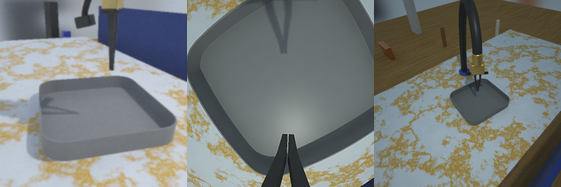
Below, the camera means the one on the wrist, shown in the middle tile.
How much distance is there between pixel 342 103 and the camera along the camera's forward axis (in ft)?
0.71

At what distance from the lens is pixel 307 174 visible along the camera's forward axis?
26.7 cm

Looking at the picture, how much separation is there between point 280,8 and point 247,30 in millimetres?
69

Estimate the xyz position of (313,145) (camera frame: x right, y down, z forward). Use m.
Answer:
(0.068, 0.106, 0.241)

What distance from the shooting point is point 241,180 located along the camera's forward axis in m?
0.29

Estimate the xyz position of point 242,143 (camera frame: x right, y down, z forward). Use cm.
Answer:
(-7.8, 10.2, 24.1)

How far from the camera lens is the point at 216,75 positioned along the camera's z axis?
22.0cm

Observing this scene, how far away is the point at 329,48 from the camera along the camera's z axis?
7.71 inches

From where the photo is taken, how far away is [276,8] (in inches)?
7.31

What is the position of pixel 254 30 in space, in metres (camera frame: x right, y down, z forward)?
(-0.045, -0.106, 0.197)

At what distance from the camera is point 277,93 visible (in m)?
0.22

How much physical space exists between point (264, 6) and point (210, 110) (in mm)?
206

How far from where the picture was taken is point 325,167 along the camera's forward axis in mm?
259

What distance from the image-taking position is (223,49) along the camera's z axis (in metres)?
0.21

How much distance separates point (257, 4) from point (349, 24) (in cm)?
16.2
